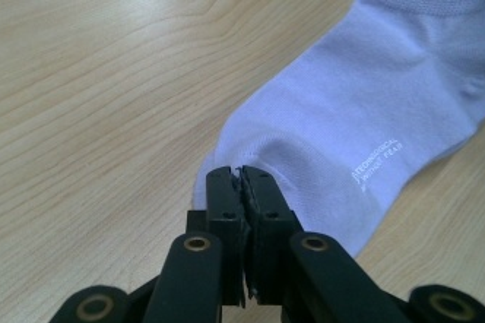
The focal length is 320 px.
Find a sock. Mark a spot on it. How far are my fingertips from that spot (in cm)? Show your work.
Where the fingertips would meet: at (230, 196), depth ~ 11.4 cm
Sock: at (382, 98), depth ~ 14.6 cm
Ahead = object depth - fingertip depth = 14.6 - 11.4 = 3.2 cm
Right of the fingertips ~ 7.3 cm
Down from the fingertips ~ -4.3 cm
Distance = sqrt(ahead**2 + right**2 + down**2) = sqrt(3.2**2 + 7.3**2 + (-4.3)**2) = 9.1 cm
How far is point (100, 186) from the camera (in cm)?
15.9
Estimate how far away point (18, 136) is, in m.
0.168
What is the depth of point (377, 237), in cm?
15.7
